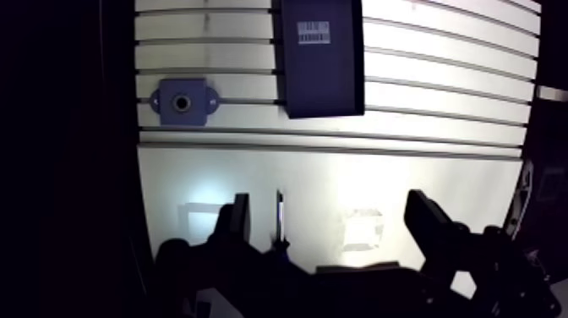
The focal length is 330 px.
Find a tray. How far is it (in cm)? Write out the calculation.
Location: (322, 56)
Opposite edges: (283, 59), (363, 56)
Span in pixels = √((363 - 283)² + (59 - 56)²) = 80 px
True span ≈ 12.7 cm
Distance = focal length · true span / span in pixels = 330 · 12.7 / 80 = 52.4 cm
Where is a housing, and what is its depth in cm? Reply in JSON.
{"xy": [182, 102], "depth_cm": 50.4}
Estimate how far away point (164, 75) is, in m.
0.506
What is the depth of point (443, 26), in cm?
48.1
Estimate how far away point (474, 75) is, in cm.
51.2
